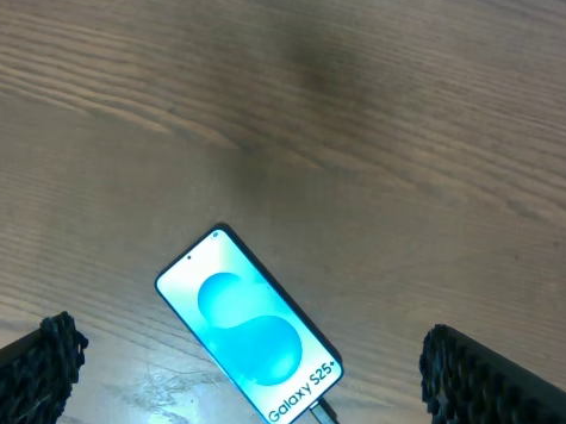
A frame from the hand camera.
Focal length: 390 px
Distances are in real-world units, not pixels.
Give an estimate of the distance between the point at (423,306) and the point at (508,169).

~14.6 cm

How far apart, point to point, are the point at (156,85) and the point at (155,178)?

~8.6 cm

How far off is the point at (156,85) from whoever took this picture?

~33.8 cm

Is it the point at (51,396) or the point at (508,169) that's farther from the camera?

the point at (508,169)

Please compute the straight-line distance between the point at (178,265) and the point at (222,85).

~16.4 cm

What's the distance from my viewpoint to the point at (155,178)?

~32.7 cm

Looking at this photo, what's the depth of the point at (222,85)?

~34.5 cm

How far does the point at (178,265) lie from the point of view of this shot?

~31.0 cm

